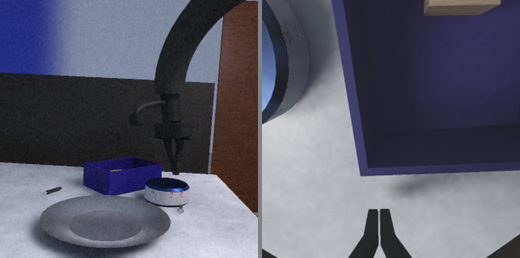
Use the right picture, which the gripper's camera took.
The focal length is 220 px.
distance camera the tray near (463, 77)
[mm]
128mm, roughly.
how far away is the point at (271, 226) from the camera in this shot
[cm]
It's 18.2cm away.
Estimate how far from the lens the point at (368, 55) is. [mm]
The camera is 123mm from the point at (368, 55).
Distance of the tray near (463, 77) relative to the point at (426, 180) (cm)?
approx 7.5cm
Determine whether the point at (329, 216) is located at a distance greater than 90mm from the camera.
yes
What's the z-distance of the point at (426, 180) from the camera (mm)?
Its depth is about 156mm.
